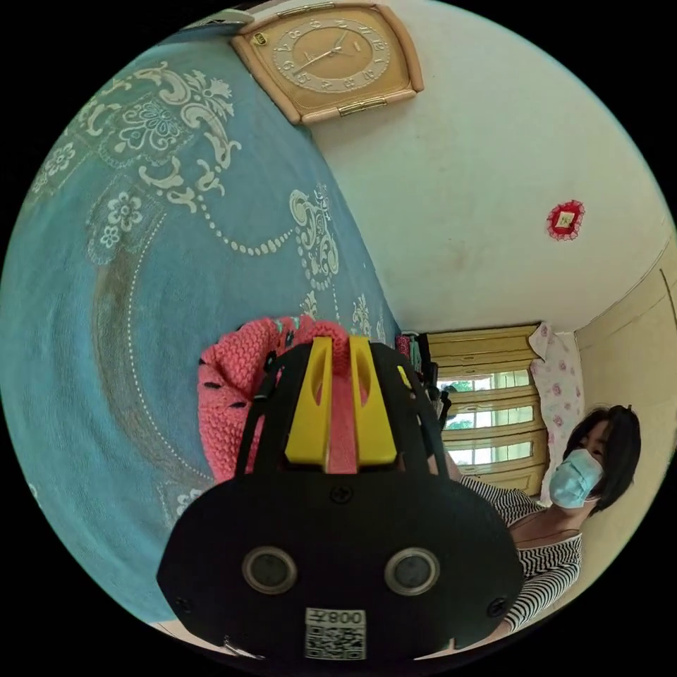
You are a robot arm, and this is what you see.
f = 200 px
Of the pair the point at (x=457, y=240) and the point at (x=345, y=293), the one farther out is the point at (x=457, y=240).
The point at (x=192, y=367) sits 15.6 centimeters from the camera.
Measured in 3D, the distance from the point at (x=386, y=307) to the point at (x=477, y=273) is 67.4 centimeters.
Measured from the camera, the farther of the point at (x=291, y=245) and the point at (x=493, y=361) is the point at (x=493, y=361).
Between the point at (x=477, y=273) and the point at (x=386, y=307), the one that comes first in depth is the point at (x=477, y=273).
The point at (x=192, y=367) and the point at (x=493, y=361) sit about 233.3 centimeters from each other.
Going straight from the point at (x=291, y=245) to the point at (x=457, y=240) covers 90.8 centimeters.
